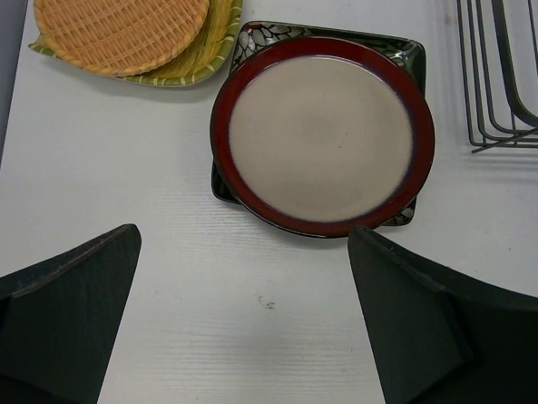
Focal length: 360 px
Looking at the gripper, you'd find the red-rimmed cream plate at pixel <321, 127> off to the right in this shot.
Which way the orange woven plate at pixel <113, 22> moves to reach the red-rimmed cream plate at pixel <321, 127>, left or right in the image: right.
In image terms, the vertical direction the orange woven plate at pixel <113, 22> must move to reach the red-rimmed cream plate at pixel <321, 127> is down.
